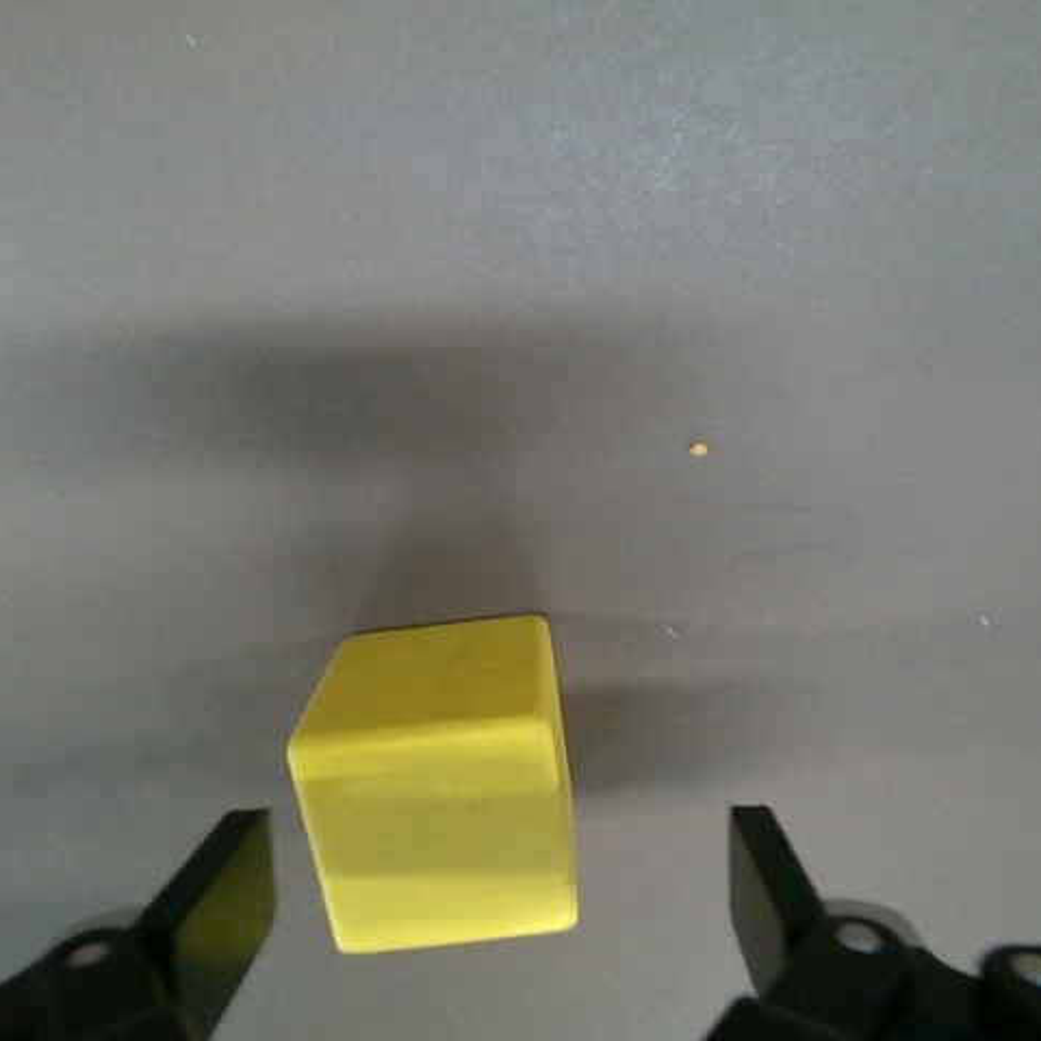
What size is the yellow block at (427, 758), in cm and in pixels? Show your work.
Real size ≈ 6.6 cm
Edge pixels: (412, 628), (450, 945)
Size in the image = √((450 - 412)² + (945 - 628)²) = 319 px
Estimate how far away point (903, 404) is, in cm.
18.1
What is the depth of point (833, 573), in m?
0.192
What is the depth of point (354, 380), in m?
0.178
